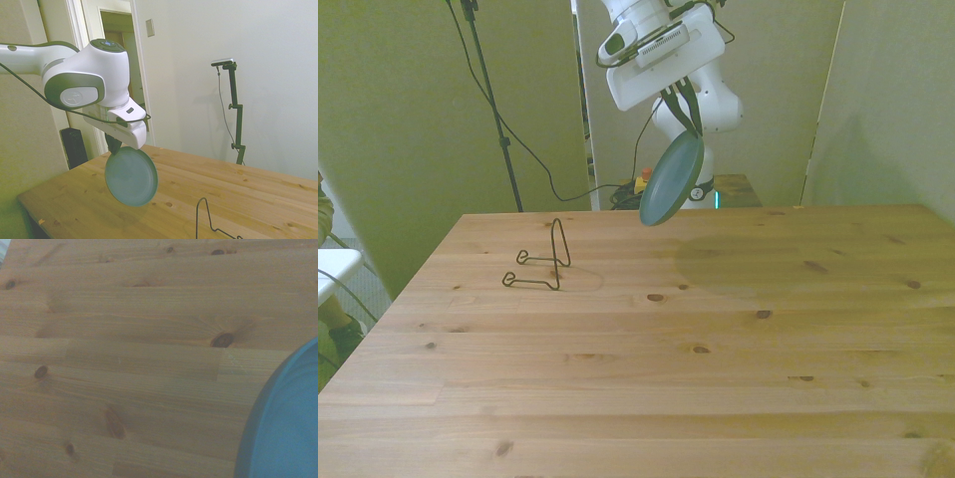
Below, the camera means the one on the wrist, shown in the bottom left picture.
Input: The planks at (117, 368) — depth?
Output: 50.7 centimeters
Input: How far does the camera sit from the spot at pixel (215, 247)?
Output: 50.2 centimeters
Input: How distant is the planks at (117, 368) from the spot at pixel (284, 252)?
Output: 27.6 centimeters
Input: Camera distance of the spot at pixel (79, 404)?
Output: 51.6 centimeters
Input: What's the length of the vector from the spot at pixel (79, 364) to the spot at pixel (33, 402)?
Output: 9.6 centimeters
